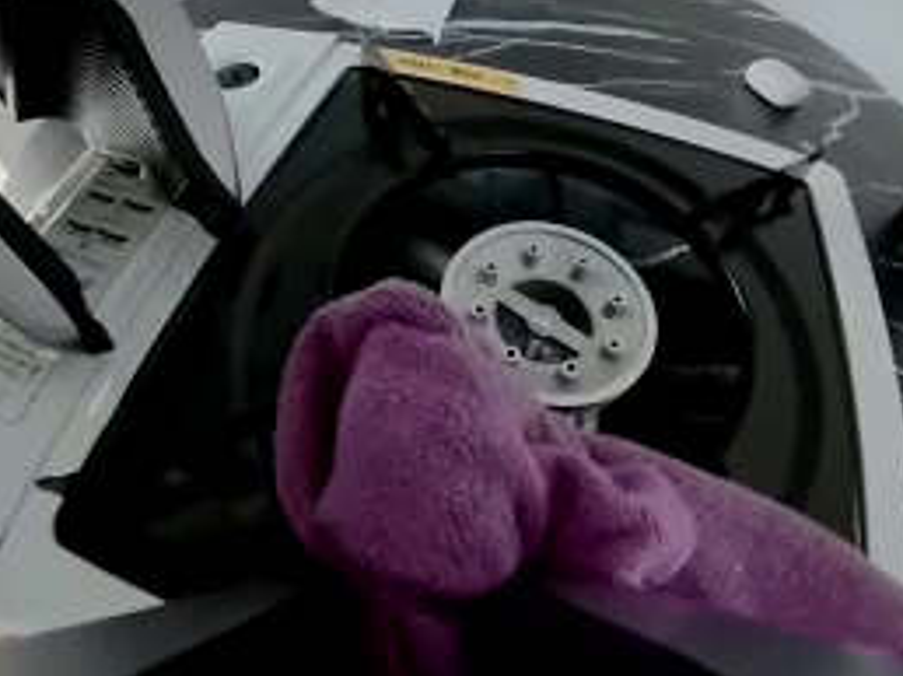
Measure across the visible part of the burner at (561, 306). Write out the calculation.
Real span ≈ 6.8 cm
Edges: (487, 232), (636, 381)
Span in the image = √((636 - 487)² + (381 - 232)²) = 211 px
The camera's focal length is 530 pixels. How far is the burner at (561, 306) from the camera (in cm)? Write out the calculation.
Distance = focal length · real span / span in the image = 530 · 6.8 / 211 = 17.1 cm
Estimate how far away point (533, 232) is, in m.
0.177
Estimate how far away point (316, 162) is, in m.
0.192
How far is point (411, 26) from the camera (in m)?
0.406
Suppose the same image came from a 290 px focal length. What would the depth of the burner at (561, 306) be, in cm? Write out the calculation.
Distance = focal length · real span / span in the image = 290 · 6.8 / 211 = 9.3 cm
